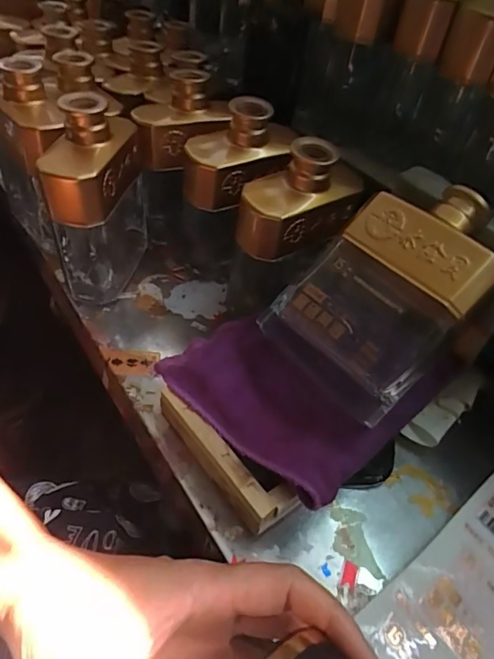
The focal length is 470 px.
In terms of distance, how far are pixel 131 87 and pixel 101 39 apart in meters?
0.081

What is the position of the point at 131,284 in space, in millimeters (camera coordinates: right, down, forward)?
(-116, -46, 473)

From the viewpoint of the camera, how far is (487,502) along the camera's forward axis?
0.345 m

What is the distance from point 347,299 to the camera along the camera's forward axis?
0.320 m

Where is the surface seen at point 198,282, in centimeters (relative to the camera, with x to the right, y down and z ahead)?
(-5.1, -4.9, 49.1)

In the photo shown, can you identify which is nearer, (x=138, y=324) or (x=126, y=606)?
(x=126, y=606)

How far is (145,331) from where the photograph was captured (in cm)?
44.0

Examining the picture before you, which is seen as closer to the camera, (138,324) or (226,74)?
(138,324)

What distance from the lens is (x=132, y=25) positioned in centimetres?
56.5

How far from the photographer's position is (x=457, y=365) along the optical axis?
1.309 ft

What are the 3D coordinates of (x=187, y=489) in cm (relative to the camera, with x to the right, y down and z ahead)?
(-4.3, 11.6, 33.8)

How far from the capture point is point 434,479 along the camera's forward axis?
0.371 m

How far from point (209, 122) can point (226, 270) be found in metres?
0.145

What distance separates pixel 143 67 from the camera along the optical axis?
49.5cm

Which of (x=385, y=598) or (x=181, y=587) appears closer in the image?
(x=181, y=587)

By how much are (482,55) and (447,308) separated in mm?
200

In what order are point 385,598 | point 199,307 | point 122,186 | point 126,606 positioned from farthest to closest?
point 199,307 > point 122,186 > point 385,598 > point 126,606

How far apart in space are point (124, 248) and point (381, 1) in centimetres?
33.2

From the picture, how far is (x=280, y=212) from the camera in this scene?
0.365 m

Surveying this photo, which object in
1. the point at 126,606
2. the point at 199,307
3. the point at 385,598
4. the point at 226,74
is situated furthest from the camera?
the point at 226,74

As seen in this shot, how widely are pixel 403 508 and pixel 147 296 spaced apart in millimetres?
299

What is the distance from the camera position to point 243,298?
1.488 feet

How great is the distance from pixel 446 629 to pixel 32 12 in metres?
0.774
